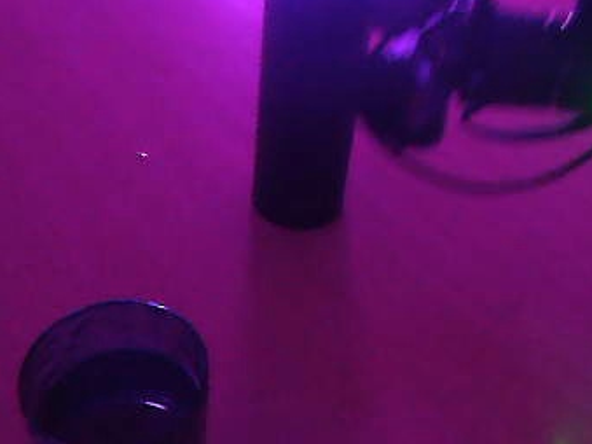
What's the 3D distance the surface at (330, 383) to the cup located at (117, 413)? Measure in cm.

12.2 cm

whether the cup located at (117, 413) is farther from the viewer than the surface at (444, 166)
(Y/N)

N

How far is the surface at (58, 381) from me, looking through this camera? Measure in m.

0.386 m

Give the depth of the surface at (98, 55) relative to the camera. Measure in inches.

26.8 in

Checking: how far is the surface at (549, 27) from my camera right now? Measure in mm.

432 mm

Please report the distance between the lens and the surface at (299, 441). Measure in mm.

443 mm

